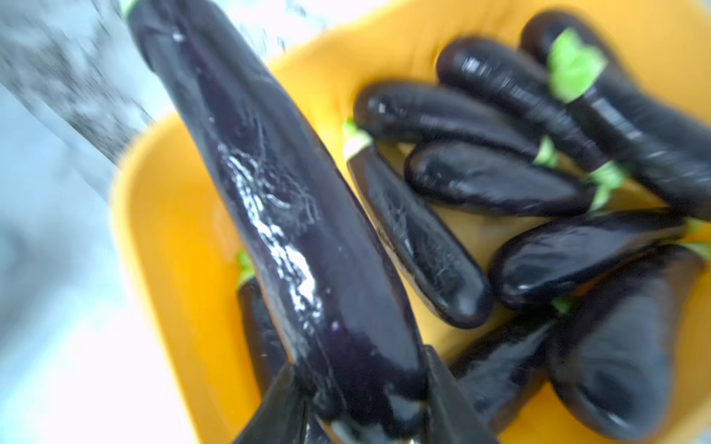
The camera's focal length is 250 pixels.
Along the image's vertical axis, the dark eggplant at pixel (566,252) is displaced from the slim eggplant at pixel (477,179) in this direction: down.
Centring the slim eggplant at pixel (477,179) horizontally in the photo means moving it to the left.
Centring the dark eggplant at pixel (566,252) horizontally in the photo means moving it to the left.
